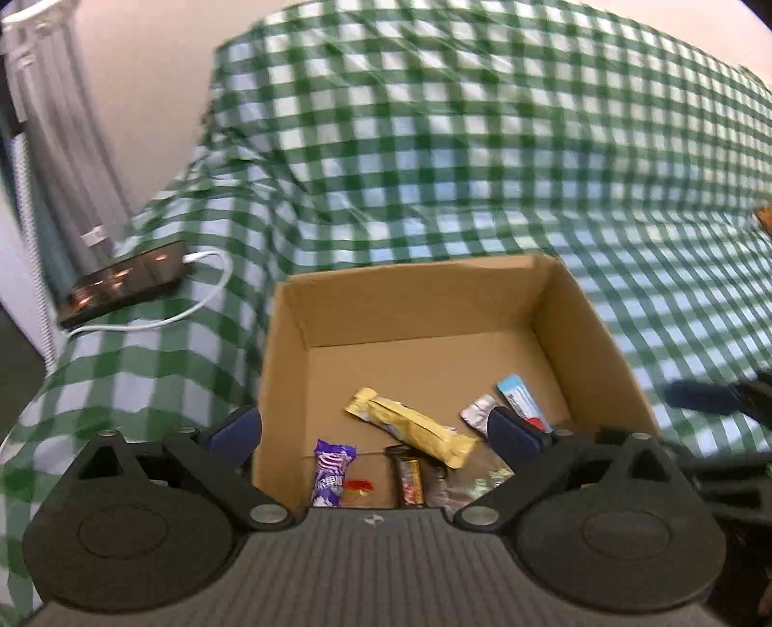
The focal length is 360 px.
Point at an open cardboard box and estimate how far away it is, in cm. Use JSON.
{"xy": [424, 298], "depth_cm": 37.7}
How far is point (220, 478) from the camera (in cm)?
6.9
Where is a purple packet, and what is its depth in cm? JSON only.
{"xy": [330, 472], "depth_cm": 30.4}
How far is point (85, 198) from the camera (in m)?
0.560
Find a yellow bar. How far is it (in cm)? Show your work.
Location: (410, 424)
Opposite edges: (402, 442), (417, 411)
Apparent span = √((417 − 402)² + (442 − 411)²) = 34 px
Actual span ≈ 3.2 cm
Distance from the camera = focal length × actual span / apparent span = 360 × 3.2 / 34 = 33.9 cm
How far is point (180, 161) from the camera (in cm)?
71.7
